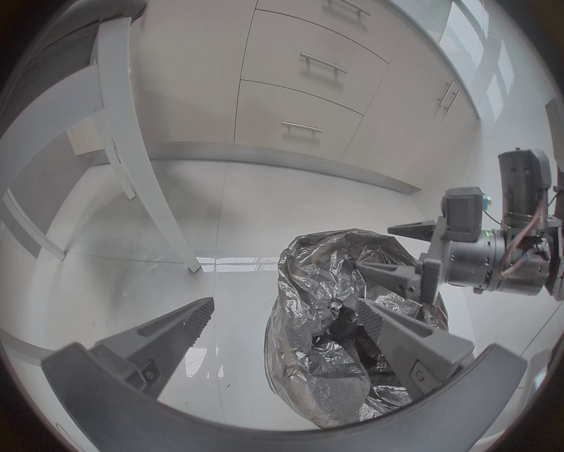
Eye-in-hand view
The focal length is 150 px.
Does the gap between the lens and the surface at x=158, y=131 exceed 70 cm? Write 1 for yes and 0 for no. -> 0
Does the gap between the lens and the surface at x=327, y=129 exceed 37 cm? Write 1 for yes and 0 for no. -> 1
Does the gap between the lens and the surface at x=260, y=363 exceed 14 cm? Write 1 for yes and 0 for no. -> 1
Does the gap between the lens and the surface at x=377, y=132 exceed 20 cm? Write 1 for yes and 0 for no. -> 1
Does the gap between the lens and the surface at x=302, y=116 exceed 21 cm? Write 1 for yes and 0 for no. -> 1
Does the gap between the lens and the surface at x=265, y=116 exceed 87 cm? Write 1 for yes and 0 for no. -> 0
